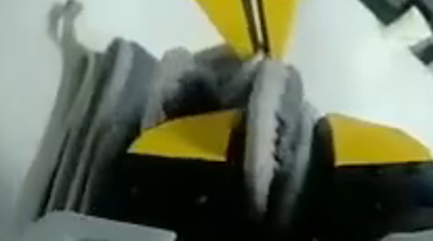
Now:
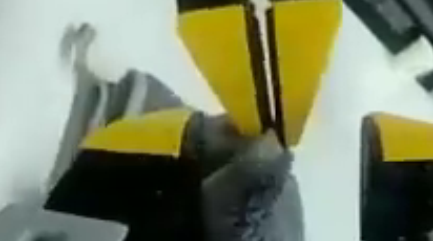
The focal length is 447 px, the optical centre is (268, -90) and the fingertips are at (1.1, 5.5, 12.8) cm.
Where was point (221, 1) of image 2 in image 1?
out of view
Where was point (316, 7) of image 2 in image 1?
out of view
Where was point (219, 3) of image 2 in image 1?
out of view
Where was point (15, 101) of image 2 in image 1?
[5, 79]
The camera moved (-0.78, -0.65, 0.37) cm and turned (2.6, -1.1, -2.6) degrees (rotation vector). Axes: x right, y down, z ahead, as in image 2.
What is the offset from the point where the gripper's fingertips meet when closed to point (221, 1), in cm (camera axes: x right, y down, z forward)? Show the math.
Same point in image 1: out of view, so can't triangulate
Depth: about 13.4 cm
Right of the camera = (x - centre x) * depth / focal length = (221 - 268) * 13.4 / 447 = -1.4 cm
Down from the camera = (y - centre y) * depth / focal length = (1 - (-90)) * 13.4 / 447 = 2.7 cm
Offset = (right, down, depth) - fingertips = (-1.4, 2.7, 13.4) - (1.1, 5.5, 12.8) = (-2.5, -2.8, 0.6) cm
Between the fingers? no
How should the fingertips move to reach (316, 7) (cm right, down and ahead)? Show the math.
Same point in image 1: out of view, so can't triangulate
Depth: about 13.3 cm
Right of the camera = (x - centre x) * depth / focal length = (316 - 268) * 13.3 / 447 = 1.4 cm
Down from the camera = (y - centre y) * depth / focal length = (7 - (-90)) * 13.3 / 447 = 2.9 cm
Offset = (right, down, depth) - fingertips = (1.4, 2.9, 13.3) - (1.1, 5.5, 12.8) = (0.3, -2.6, 0.5) cm
Between the fingers? no
